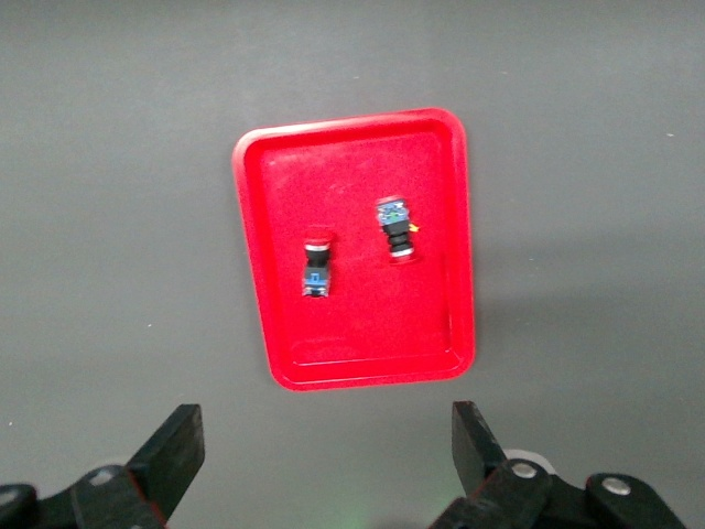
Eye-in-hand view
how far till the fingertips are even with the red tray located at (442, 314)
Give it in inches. 15 in
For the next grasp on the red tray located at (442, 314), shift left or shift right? Right
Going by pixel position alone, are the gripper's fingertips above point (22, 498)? Yes
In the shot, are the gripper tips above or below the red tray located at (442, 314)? Below
